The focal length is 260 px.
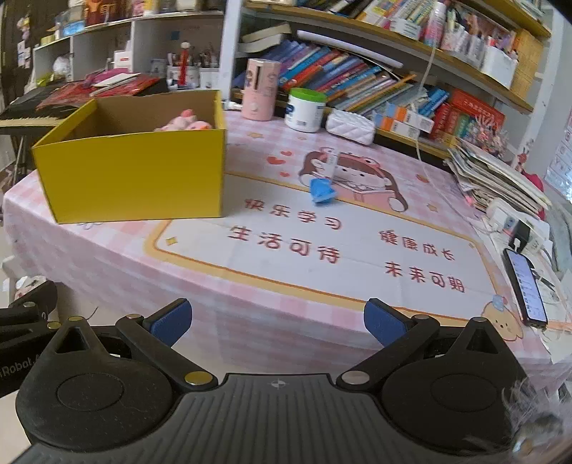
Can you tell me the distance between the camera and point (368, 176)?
1.684ft

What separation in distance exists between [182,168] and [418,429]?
0.299m

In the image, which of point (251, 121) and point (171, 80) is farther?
point (171, 80)

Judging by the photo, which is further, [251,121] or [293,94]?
[251,121]

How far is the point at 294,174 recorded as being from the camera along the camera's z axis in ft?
1.517

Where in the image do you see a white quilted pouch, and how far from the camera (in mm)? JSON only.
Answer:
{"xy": [350, 126], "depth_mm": 619}

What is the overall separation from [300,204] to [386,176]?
0.259 m

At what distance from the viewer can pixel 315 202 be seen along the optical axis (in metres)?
0.402

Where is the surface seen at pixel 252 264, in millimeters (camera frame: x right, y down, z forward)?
(-26, 30, 293)

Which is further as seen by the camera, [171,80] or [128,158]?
[171,80]

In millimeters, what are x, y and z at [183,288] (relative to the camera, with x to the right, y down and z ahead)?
(-98, 55, 269)

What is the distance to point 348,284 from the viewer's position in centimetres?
29.3

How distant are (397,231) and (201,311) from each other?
0.307 m

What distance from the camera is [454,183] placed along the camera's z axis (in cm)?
61.1

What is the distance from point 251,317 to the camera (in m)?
0.268

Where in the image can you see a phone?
[524, 289]

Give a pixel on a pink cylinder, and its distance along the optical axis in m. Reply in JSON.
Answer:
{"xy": [259, 89], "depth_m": 0.598}

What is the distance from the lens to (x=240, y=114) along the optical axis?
2.211ft

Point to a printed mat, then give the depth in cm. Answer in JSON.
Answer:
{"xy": [322, 250], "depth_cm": 32.7}

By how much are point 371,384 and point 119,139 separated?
0.295 m

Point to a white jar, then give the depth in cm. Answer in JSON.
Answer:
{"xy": [306, 111], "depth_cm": 60.0}

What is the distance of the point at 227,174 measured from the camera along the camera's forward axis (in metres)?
0.426
